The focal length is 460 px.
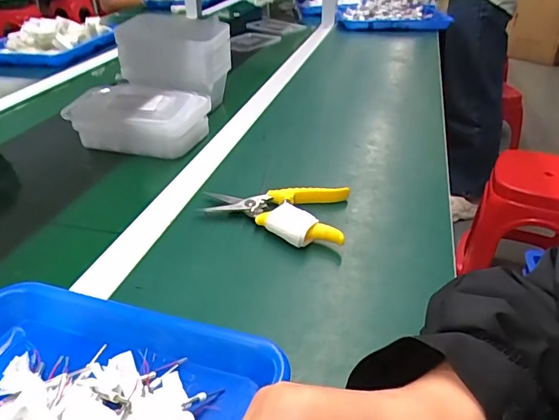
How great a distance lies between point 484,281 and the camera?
32.9 cm

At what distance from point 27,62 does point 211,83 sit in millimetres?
539

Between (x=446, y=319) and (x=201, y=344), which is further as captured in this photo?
(x=201, y=344)

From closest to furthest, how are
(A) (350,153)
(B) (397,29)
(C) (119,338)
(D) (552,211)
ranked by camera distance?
(C) (119,338)
(A) (350,153)
(D) (552,211)
(B) (397,29)

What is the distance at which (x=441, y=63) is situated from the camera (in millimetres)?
1359

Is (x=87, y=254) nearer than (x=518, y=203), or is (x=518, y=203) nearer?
(x=87, y=254)

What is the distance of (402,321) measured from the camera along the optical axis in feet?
1.268

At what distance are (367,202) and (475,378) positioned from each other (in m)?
0.345

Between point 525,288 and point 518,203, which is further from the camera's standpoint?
point 518,203

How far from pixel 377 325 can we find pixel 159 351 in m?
0.175

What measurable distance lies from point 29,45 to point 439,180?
3.213ft

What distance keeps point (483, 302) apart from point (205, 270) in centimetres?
24.7

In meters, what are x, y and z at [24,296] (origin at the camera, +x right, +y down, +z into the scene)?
(-0.203, 0.069, 0.367)

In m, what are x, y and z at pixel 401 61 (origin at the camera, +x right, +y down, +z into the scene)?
(0.292, -0.357, 1.105)

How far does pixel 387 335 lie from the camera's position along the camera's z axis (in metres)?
0.371

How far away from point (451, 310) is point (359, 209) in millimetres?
245

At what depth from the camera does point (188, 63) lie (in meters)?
0.731

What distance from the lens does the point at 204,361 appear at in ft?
1.113

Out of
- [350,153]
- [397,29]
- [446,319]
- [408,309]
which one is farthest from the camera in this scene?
[397,29]

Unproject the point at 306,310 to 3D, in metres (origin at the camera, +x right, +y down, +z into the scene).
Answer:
(0.024, 0.087, 0.400)

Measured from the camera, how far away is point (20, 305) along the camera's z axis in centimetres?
36.7

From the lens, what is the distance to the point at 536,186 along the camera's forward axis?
1208 mm

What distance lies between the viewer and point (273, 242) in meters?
0.478
